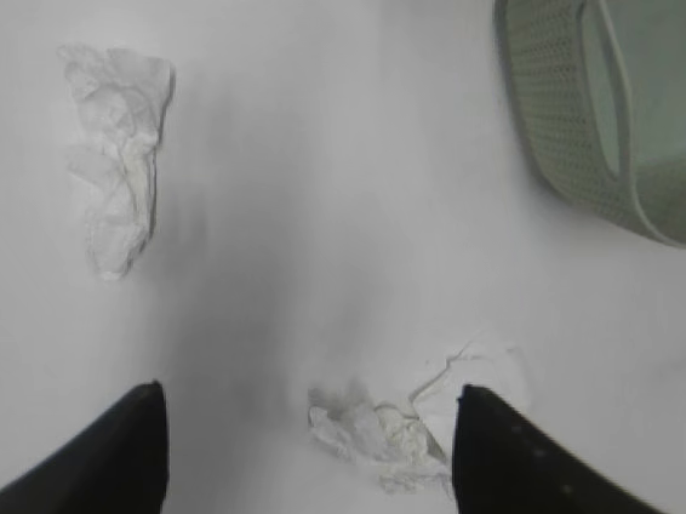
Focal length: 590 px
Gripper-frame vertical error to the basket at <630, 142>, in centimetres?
4 cm up

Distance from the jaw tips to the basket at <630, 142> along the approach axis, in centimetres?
14 cm

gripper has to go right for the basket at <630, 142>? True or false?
true

